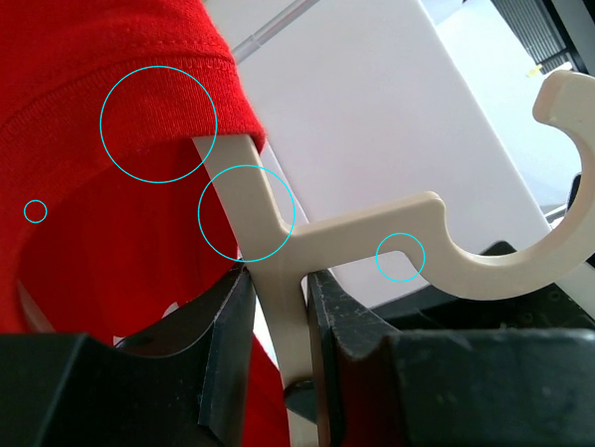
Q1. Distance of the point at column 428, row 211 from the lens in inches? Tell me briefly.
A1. 5.0 inches from the camera.

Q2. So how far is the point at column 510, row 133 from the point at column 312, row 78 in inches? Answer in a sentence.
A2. It comes to 52.4 inches.

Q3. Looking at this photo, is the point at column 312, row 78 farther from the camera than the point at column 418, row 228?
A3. Yep.

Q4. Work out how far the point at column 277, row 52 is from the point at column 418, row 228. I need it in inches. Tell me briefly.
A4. Roughly 28.9 inches.

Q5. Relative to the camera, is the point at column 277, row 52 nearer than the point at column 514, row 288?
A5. Nope.

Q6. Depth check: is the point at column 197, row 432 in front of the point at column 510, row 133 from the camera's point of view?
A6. Yep.

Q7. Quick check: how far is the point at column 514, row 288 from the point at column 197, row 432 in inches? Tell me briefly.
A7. Close to 4.9 inches.

